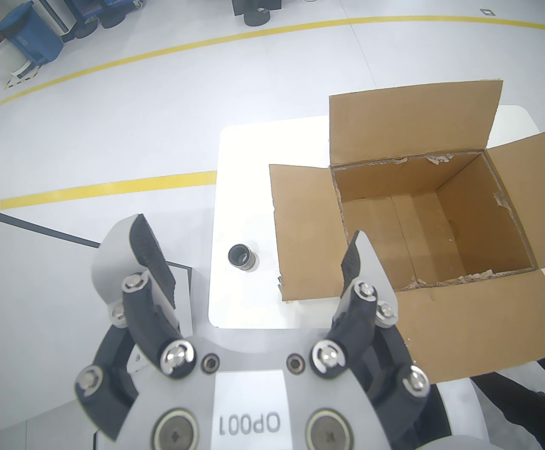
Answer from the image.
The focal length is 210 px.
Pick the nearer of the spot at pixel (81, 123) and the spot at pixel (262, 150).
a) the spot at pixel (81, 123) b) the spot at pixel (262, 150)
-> b
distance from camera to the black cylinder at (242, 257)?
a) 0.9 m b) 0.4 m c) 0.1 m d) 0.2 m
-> b
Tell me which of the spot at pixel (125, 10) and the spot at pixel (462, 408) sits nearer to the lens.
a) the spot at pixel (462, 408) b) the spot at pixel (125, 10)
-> a
